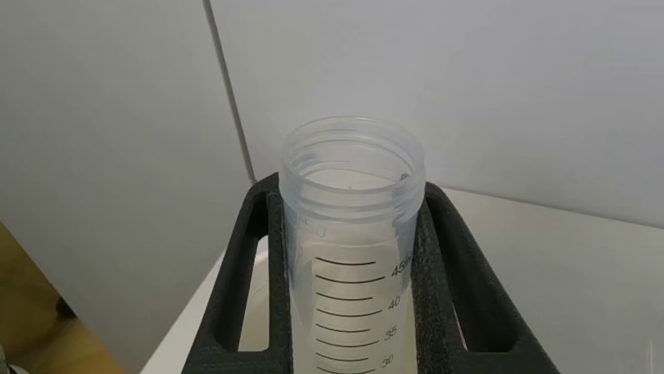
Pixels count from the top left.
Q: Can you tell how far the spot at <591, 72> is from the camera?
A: 23.6 centimetres
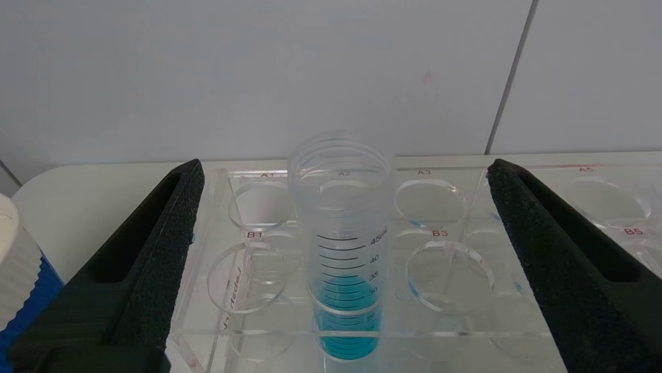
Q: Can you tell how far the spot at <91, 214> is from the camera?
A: 26.3 centimetres
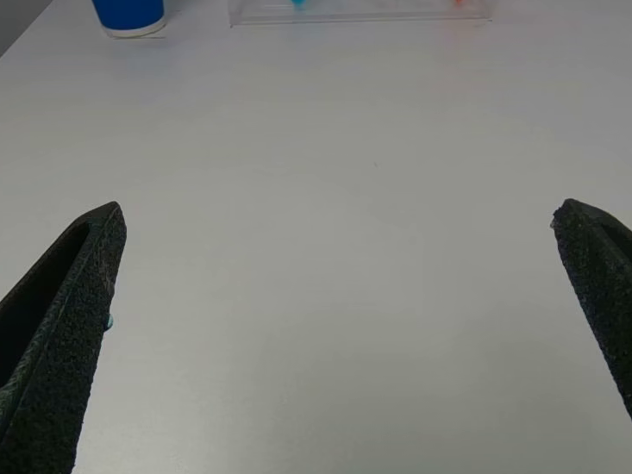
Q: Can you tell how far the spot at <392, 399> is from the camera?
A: 23.4 centimetres
